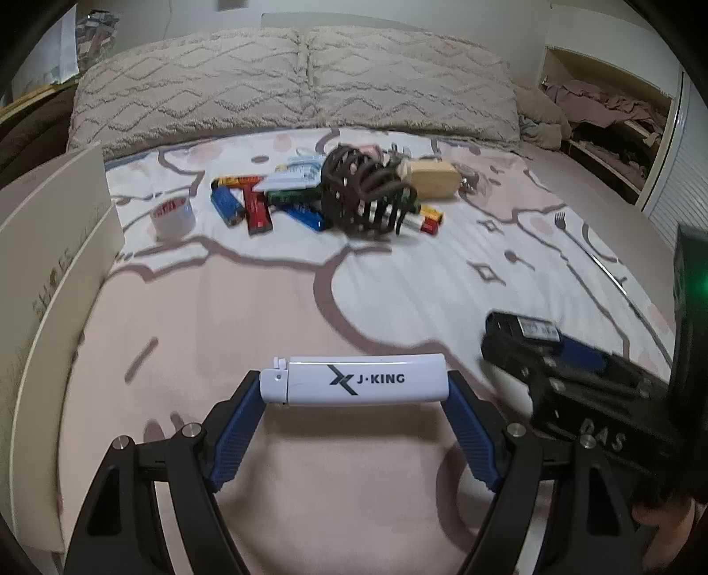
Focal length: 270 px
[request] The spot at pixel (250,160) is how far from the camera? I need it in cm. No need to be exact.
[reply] 31
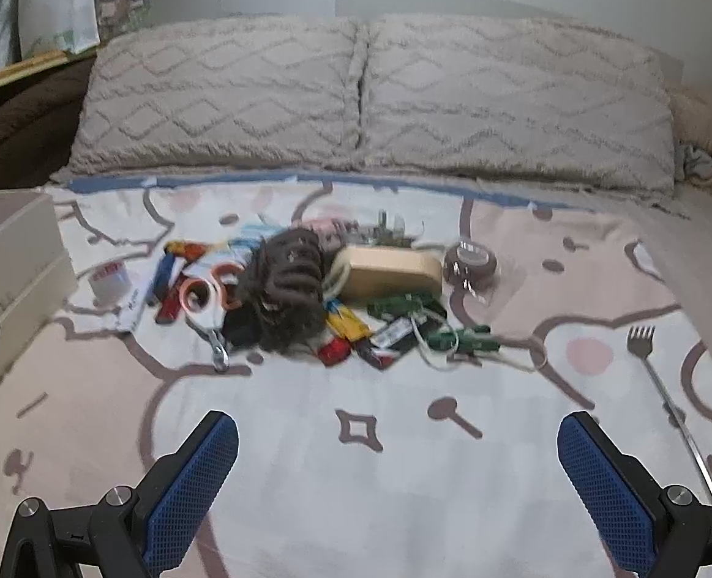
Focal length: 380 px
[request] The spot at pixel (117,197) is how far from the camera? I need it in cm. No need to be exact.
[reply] 48
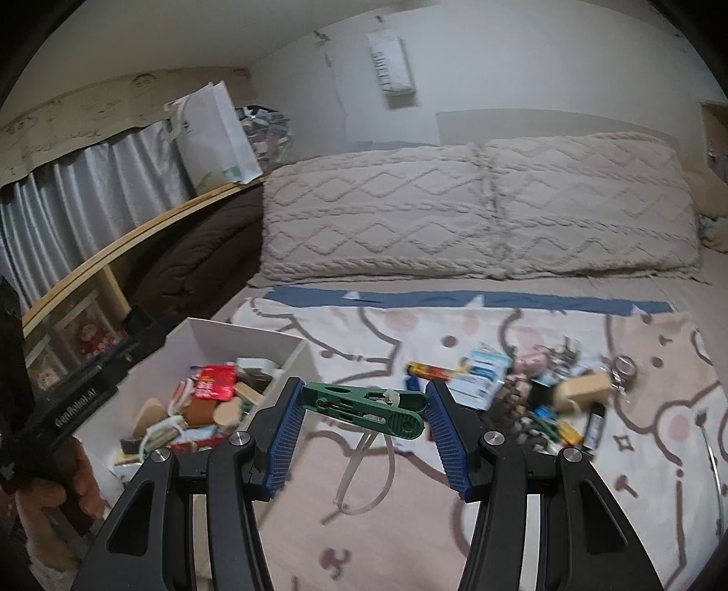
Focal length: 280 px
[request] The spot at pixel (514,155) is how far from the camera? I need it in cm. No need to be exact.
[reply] 57
